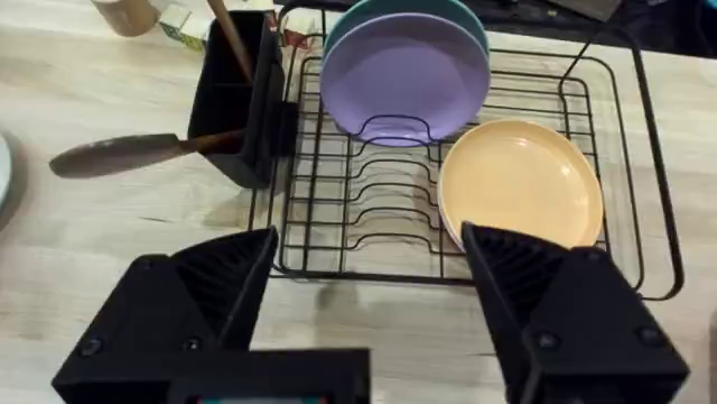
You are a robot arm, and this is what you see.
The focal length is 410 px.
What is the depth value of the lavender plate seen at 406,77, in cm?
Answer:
43.8 centimetres
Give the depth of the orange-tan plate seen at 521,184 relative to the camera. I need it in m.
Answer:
0.464 metres
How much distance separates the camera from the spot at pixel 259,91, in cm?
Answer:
38.3 centimetres
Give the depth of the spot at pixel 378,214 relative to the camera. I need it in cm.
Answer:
47.7 centimetres
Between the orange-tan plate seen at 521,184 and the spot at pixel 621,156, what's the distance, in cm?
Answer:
16.3 centimetres
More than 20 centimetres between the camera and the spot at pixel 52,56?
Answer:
Yes
